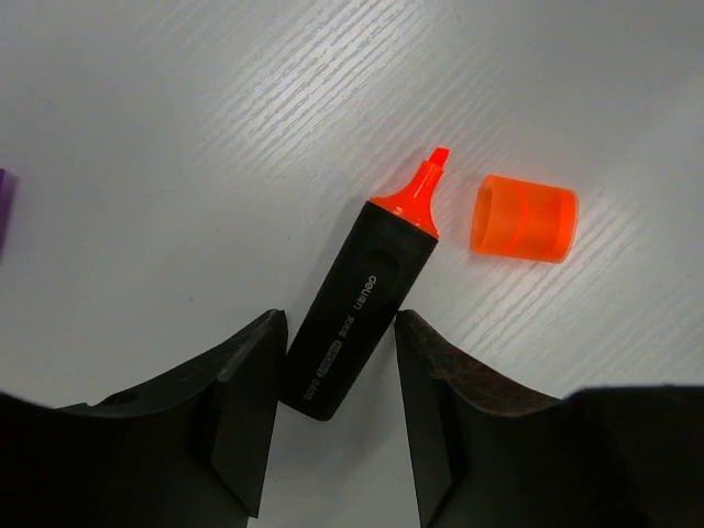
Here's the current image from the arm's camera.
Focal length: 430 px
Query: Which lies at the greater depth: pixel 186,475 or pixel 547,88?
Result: Pixel 547,88 is farther.
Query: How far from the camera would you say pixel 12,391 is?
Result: I'd estimate 5.8 in.
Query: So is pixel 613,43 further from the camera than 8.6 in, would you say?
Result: no
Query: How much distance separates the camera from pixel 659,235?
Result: I'd estimate 6.3 in.
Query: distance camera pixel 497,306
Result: I'd estimate 6.2 in.
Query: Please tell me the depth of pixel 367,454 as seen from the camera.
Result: Depth: 6.2 in.
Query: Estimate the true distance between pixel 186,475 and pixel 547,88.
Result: I'd say 6.3 in.
